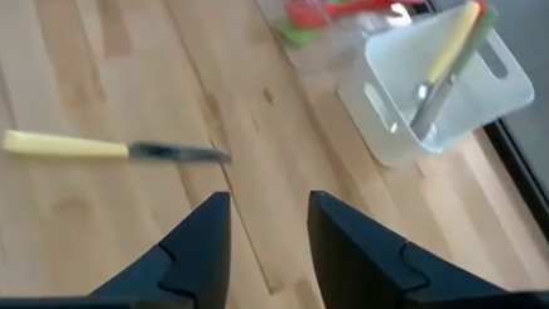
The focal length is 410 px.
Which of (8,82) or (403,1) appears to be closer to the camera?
(8,82)

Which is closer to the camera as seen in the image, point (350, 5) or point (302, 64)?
point (302, 64)

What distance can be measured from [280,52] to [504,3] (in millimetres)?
2128

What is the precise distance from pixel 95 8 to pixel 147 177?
20.2 cm

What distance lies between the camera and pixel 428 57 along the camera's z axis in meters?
0.524

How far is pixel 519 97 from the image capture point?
50.3cm

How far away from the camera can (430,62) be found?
20.74 inches

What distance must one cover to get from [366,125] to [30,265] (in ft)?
1.194

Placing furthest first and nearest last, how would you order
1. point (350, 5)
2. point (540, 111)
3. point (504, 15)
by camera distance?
point (504, 15), point (540, 111), point (350, 5)

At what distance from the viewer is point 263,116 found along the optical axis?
0.460m

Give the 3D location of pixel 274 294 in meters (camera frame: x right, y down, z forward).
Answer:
(-0.001, 0.134, 0.399)

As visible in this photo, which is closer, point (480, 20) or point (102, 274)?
point (102, 274)

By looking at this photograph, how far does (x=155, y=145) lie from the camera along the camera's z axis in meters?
0.404

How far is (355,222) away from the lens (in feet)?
0.287

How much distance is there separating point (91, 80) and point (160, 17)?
0.369 ft

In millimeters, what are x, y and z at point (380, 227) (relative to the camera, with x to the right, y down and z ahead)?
(21, 15, 86)

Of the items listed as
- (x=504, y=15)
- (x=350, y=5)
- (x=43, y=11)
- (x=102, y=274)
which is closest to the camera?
(x=102, y=274)

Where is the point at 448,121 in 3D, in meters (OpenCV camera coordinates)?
(0.216, -0.041, 0.530)

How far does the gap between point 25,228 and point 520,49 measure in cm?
230.0

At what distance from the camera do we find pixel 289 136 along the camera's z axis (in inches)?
18.21

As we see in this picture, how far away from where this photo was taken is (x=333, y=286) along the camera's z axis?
0.092 metres

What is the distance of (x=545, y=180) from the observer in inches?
71.47

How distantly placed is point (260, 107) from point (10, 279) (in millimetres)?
291
